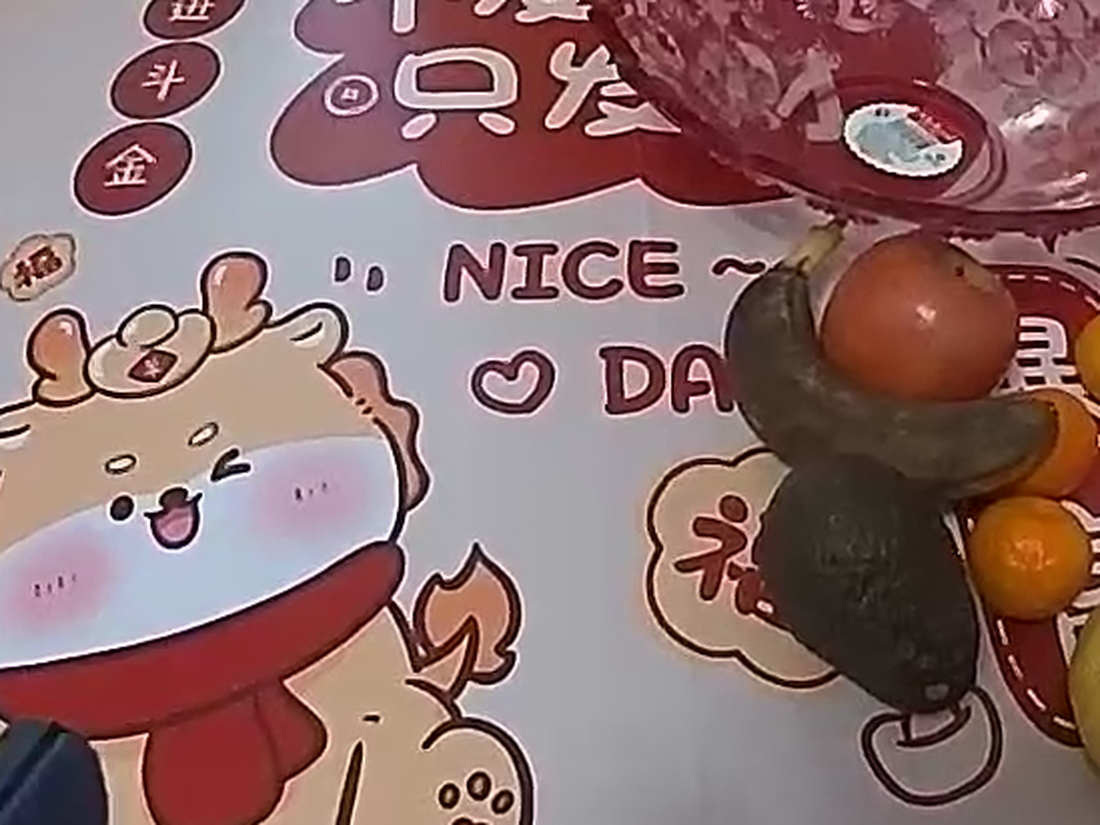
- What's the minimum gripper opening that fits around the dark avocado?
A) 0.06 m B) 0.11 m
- A)
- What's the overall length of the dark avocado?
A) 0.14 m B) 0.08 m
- B)
